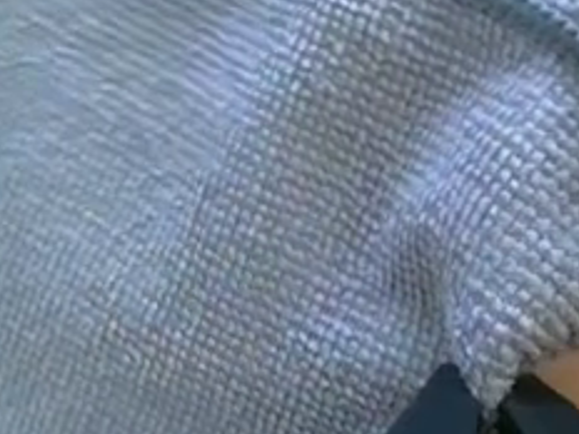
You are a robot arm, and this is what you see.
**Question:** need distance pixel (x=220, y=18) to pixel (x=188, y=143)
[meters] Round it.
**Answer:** Approx. 0.02 meters

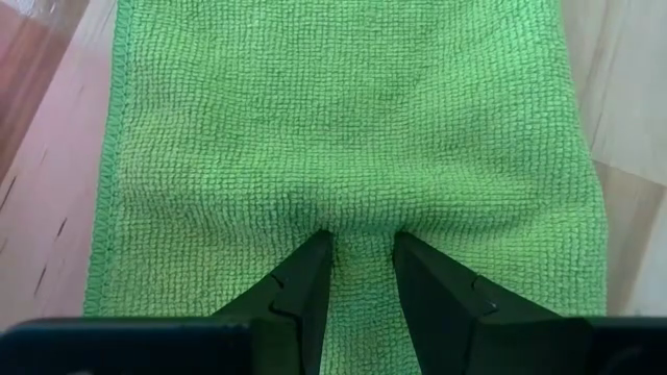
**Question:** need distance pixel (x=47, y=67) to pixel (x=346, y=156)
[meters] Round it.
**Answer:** Approx. 0.10 meters

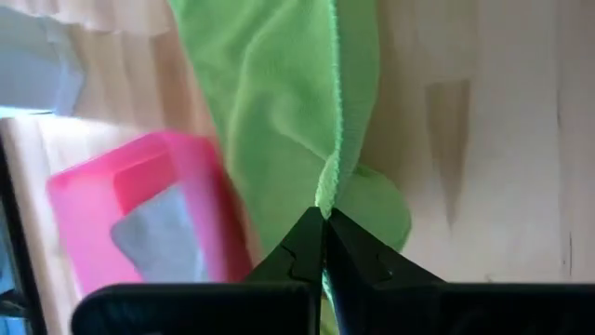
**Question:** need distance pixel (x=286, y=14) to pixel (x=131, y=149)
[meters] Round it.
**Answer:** Approx. 0.19 meters

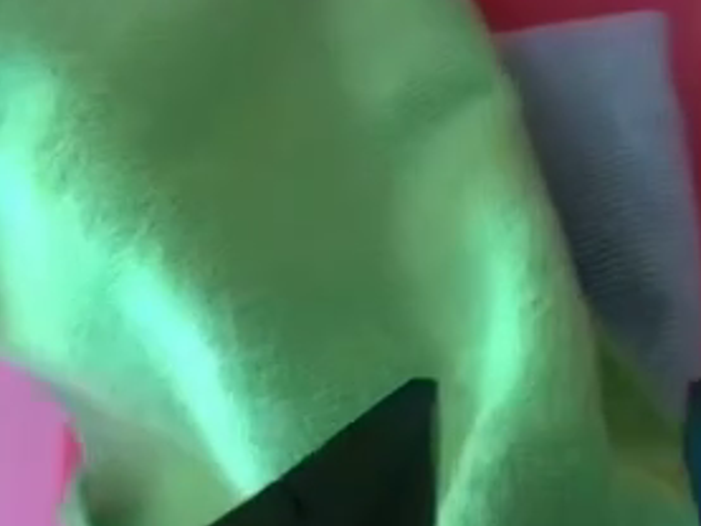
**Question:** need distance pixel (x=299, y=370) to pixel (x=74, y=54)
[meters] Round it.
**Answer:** Approx. 0.07 meters

